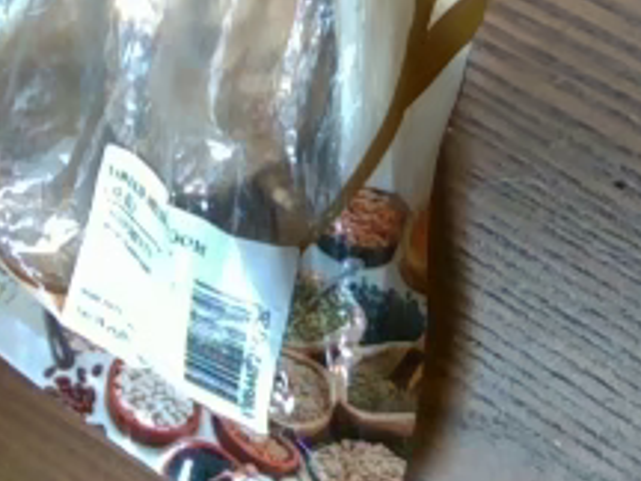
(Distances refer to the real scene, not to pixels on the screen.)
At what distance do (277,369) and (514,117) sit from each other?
0.197 feet

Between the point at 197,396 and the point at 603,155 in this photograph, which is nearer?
the point at 603,155

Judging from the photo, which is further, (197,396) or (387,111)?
(197,396)

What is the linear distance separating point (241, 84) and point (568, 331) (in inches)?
2.74

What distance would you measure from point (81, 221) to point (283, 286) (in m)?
0.040

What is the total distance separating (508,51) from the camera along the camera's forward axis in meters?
0.155

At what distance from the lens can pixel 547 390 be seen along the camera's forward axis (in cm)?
17.3

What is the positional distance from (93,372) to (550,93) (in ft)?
0.353

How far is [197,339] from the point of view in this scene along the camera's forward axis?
7.04 inches

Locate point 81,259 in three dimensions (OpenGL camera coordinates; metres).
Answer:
(-0.044, -0.003, -0.182)

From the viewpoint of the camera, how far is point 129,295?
0.181 meters

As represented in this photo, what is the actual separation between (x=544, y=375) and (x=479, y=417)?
0.017m

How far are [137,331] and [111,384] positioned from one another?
0.020 meters

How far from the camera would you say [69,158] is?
17.7 centimetres

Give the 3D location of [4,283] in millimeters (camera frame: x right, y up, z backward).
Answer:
(-65, -8, -202)

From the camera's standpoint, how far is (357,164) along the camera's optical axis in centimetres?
15.6

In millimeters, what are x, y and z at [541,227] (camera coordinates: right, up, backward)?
(37, 3, -163)

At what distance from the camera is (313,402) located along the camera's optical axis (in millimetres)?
173

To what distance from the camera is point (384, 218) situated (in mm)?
159

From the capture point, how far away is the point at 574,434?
0.569ft
